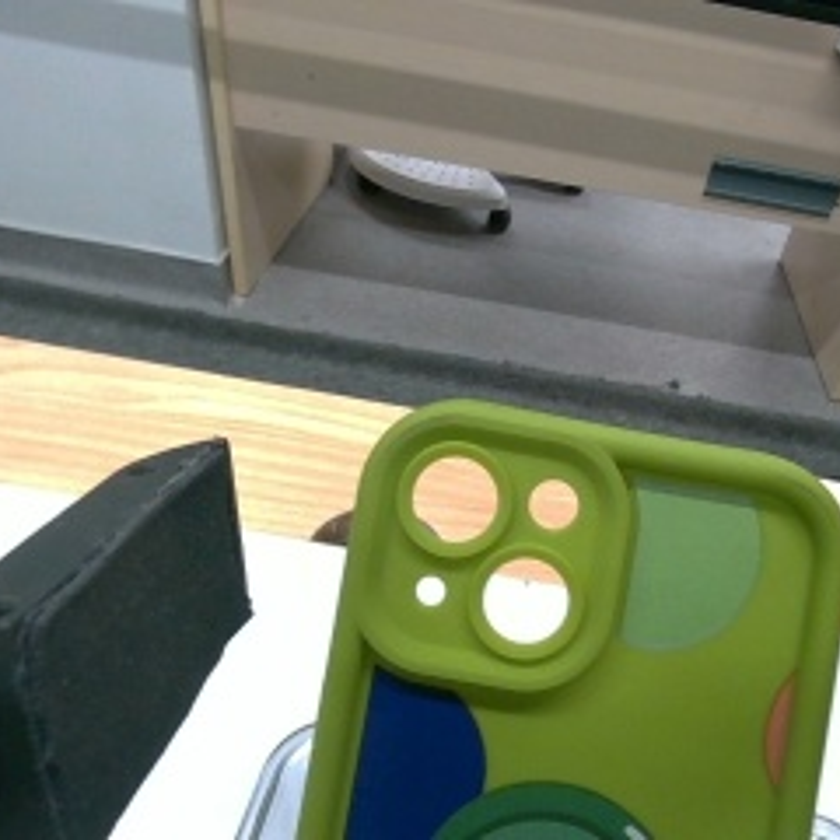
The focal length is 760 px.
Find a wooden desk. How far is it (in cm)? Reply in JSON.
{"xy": [523, 89], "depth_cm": 116.2}
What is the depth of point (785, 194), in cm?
122.6
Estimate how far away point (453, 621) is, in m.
0.120
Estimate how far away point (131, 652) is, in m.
0.064
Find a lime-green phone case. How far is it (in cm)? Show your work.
Location: (698, 698)
Opposite edges: (336, 611), (830, 691)
Apparent span = √((830 − 336)² + (691 − 611)²) = 500 px
True span ≈ 7.7 cm
Distance = focal length × true span ÷ apparent span = 760 × 7.7 ÷ 500 = 11.7 cm
